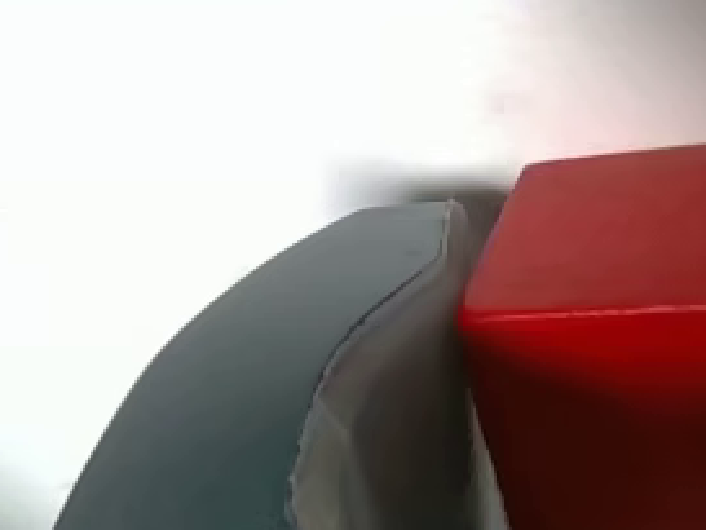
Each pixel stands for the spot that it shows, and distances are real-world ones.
I'm wondering how far the spot at (702,293) is from the spot at (577,280). 1.4cm
Would you say the spot at (684,37) lies more than 25cm from where the camera is? nope
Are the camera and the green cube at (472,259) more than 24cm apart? not in frame
